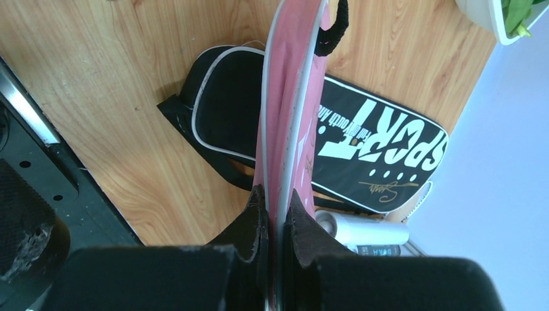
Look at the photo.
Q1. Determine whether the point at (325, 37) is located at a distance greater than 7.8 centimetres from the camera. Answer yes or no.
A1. Yes.

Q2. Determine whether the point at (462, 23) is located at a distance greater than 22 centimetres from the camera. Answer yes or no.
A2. Yes.

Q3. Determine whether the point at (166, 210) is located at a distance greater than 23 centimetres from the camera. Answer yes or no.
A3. Yes.

